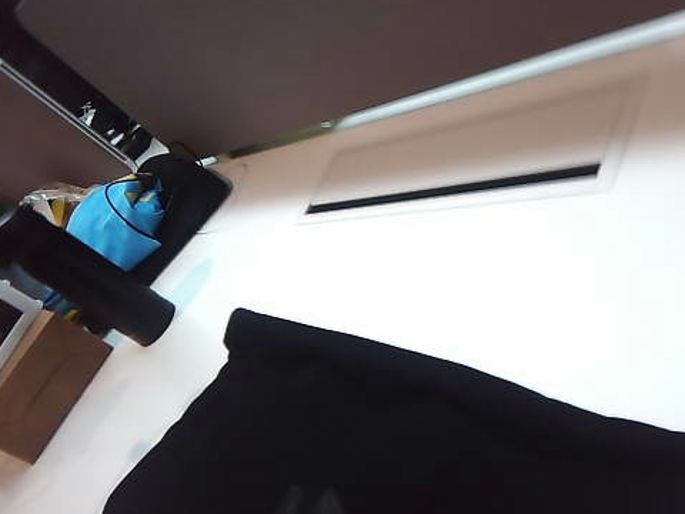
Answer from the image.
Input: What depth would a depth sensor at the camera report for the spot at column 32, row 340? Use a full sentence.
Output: Relative to the camera, the spot at column 32, row 340 sits at a depth of 858 millimetres.
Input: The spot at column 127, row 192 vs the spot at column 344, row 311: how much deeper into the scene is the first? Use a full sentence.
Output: The extra depth of the spot at column 127, row 192 over the spot at column 344, row 311 is 398 millimetres.
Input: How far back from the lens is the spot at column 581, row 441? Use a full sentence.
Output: The estimated depth of the spot at column 581, row 441 from the camera is 347 millimetres.
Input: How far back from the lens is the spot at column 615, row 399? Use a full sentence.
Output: The spot at column 615, row 399 has a depth from the camera of 369 millimetres.
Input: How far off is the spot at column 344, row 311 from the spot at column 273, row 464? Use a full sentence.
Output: Measured point to point, the spot at column 273, row 464 and the spot at column 344, row 311 are 150 millimetres apart.
